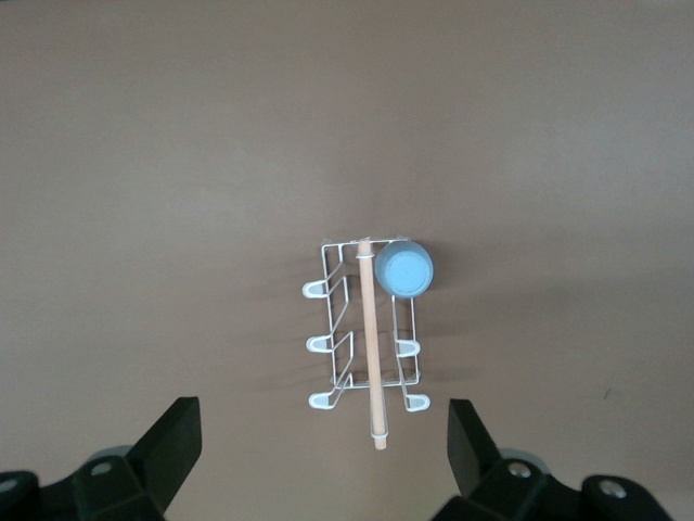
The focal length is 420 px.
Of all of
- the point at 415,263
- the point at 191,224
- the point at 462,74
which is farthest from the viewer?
the point at 191,224

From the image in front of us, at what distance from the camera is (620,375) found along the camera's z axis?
64.9 cm

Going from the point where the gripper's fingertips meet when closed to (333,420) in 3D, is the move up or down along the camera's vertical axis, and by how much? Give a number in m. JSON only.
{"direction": "down", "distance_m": 0.190}

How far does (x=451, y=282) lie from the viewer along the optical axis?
64.4 centimetres

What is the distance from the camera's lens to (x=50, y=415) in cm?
70.1

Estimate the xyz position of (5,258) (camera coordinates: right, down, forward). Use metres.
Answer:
(-0.555, -0.010, 0.671)

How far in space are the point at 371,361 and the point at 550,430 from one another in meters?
0.377

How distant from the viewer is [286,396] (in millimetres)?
679

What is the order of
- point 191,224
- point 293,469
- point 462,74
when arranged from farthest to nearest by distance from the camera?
1. point 293,469
2. point 191,224
3. point 462,74

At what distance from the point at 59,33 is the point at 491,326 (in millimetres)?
791

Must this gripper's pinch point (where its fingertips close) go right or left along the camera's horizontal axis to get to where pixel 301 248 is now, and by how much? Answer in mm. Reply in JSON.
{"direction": "left", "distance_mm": 64}

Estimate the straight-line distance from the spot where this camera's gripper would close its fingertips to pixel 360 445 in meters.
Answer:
0.569

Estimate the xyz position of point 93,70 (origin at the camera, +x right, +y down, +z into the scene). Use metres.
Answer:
(-0.388, -0.295, 0.630)

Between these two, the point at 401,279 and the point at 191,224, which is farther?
the point at 191,224

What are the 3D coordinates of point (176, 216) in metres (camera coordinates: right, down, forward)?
(-0.271, -0.076, 0.652)

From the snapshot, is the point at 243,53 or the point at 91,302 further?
the point at 91,302

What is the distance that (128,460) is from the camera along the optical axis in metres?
0.113

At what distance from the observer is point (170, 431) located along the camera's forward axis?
0.125 meters

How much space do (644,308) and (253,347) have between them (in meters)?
0.608

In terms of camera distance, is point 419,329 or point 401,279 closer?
point 401,279

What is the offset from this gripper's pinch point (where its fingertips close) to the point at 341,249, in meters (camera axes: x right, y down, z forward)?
(-0.004, -0.087, 0.480)

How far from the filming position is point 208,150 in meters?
0.637

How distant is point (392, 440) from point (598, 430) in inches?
12.88

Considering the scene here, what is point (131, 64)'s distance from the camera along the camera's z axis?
62.7 centimetres

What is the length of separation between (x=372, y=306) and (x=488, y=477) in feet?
1.229

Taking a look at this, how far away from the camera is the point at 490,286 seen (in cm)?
64.2

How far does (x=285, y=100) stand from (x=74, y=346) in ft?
1.722
